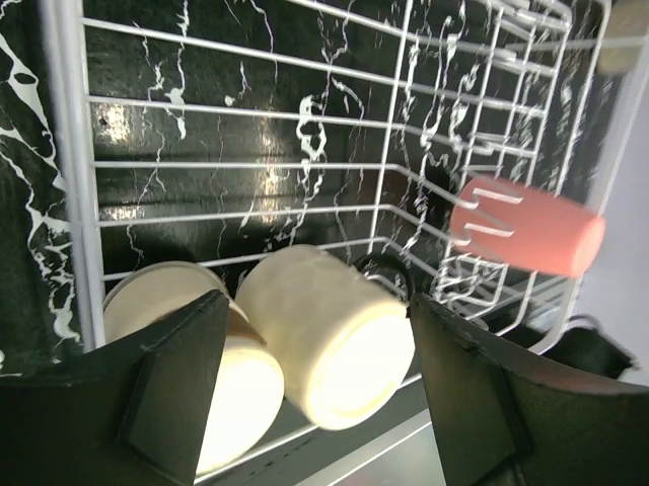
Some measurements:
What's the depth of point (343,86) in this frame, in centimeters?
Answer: 27.8 centimetres
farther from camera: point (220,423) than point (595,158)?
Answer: Nope
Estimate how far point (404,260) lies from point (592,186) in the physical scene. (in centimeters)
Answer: 45.4 centimetres
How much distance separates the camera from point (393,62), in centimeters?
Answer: 29.9 centimetres
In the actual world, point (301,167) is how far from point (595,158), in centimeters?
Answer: 55.1 centimetres
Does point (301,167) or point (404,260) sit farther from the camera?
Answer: Point (404,260)
